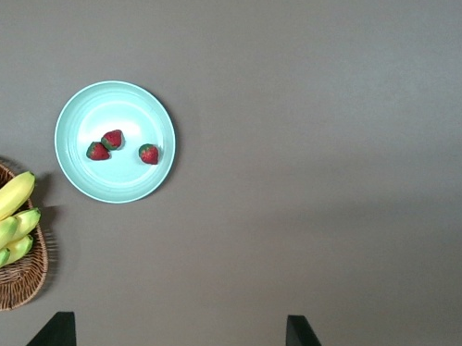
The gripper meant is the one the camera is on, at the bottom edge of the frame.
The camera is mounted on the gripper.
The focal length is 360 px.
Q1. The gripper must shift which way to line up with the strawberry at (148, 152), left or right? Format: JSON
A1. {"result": "left"}

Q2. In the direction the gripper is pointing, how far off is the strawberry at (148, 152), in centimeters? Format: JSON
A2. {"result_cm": 42.6}

